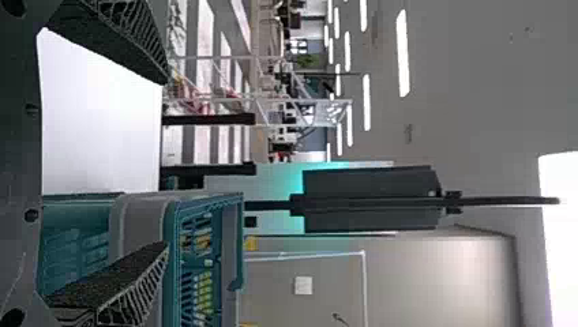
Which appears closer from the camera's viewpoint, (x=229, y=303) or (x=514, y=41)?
(x=229, y=303)

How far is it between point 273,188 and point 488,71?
2173mm

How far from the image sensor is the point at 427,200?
1.445 m

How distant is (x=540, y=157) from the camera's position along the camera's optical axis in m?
1.942

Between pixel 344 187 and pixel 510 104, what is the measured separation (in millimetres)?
1773

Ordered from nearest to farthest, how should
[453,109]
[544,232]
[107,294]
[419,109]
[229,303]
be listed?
[107,294]
[229,303]
[544,232]
[453,109]
[419,109]

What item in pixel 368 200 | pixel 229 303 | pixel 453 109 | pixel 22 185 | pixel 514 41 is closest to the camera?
pixel 22 185

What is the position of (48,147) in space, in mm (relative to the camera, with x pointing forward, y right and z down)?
(426, -351, -21)

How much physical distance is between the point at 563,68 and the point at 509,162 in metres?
0.741

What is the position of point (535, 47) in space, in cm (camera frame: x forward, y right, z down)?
(210.8, 177.3, -83.3)

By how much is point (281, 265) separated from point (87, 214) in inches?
82.19

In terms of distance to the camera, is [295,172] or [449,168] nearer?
[295,172]

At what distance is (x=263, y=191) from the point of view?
259.5 cm

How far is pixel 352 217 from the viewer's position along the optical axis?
1.531 meters

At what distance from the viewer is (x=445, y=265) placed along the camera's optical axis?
215.0 cm

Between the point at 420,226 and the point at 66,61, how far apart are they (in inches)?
63.79

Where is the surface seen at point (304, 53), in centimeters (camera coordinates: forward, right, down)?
(677.7, 35.7, -249.7)

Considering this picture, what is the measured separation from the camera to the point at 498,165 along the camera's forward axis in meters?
2.411

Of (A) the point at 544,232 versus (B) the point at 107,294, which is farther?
(A) the point at 544,232

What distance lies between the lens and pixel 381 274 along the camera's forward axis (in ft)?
7.106

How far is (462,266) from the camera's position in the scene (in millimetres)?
2144

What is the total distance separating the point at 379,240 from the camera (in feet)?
7.185

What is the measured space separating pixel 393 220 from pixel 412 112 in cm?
293.5
